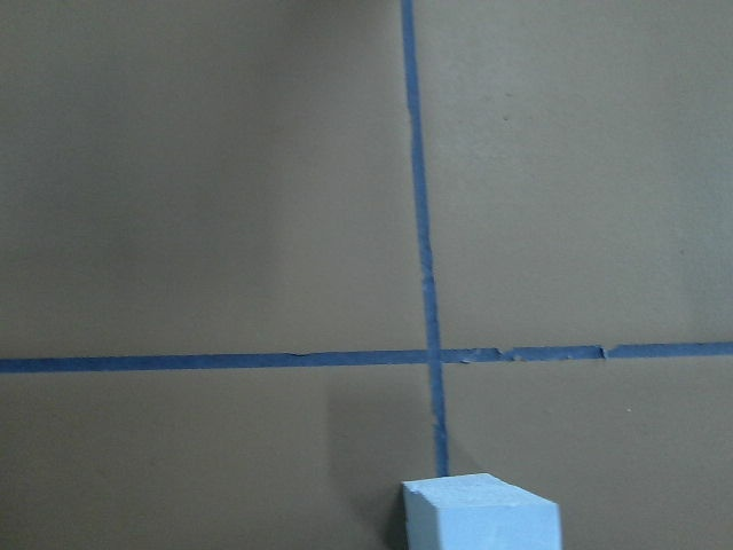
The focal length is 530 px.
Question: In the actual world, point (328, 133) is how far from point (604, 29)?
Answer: ~10.4 inches

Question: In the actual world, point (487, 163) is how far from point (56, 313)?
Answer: ~13.8 inches

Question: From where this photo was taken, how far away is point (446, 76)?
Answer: ~17.7 inches

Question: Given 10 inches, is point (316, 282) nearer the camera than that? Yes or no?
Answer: no

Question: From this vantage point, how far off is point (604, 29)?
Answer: ~18.4 inches

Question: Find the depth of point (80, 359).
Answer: ~15.1 inches

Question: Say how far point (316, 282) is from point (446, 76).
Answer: ~8.2 inches

